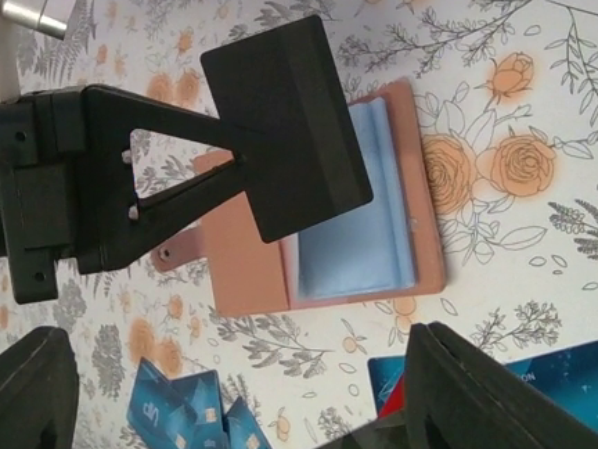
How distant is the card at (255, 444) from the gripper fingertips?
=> approximately 30.5cm
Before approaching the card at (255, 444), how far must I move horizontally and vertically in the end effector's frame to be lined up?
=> right 0.6cm and down 24.8cm
